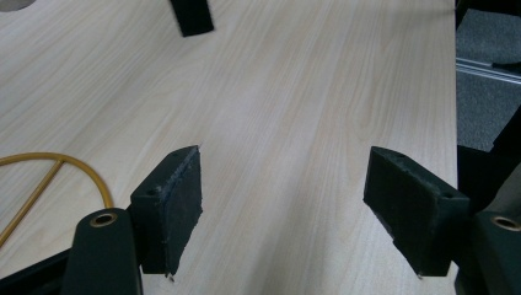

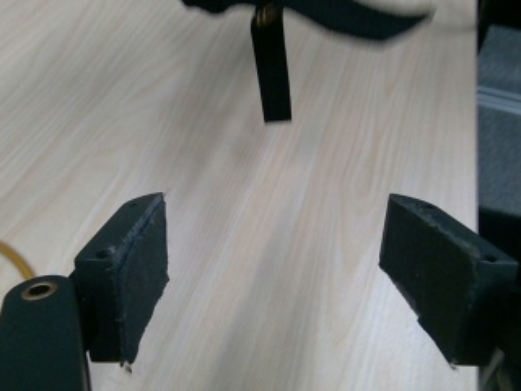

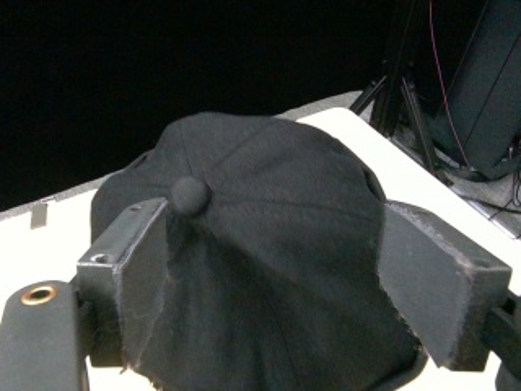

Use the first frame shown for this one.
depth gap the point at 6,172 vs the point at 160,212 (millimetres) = 135
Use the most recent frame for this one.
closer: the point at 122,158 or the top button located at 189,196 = top button located at 189,196
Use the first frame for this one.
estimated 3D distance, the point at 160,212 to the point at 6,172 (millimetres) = 216
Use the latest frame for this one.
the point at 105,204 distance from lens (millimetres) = 161
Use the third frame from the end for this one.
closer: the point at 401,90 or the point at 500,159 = point at 401,90
